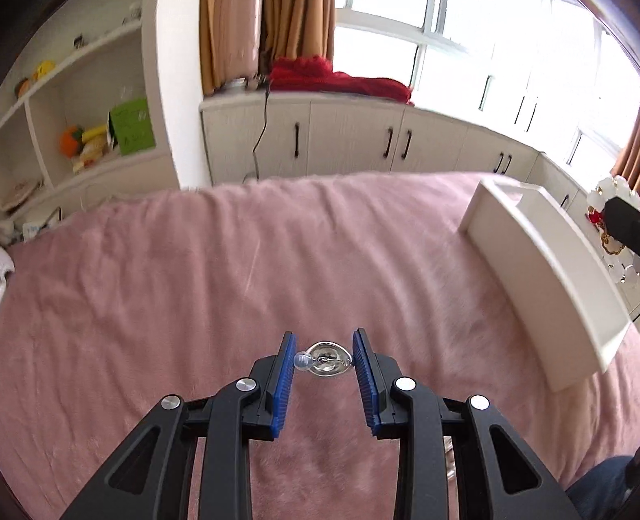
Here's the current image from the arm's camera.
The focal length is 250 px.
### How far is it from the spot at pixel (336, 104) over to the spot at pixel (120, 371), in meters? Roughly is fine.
About 0.88 m

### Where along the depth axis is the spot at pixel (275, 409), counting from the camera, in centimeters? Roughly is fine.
About 7 cm

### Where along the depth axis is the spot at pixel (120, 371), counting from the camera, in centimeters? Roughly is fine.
About 18 cm

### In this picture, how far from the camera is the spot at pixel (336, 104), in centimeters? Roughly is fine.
About 72 cm

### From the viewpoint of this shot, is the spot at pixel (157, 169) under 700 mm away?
Yes

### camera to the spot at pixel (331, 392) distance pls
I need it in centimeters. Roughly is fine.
About 20 cm

